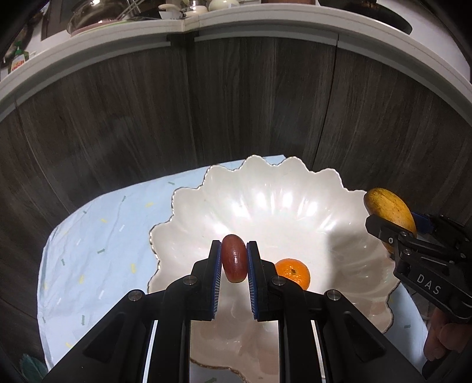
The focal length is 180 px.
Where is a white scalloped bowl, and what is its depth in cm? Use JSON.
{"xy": [265, 191], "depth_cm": 26.8}
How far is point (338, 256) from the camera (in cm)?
20.9
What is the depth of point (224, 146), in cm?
51.7
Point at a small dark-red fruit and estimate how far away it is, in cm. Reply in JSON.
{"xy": [234, 258], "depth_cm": 10.5}
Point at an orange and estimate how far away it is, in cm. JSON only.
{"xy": [293, 272], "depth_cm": 16.5}
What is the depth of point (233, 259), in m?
0.10
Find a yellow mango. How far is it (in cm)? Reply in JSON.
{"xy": [389, 209], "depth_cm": 11.9}
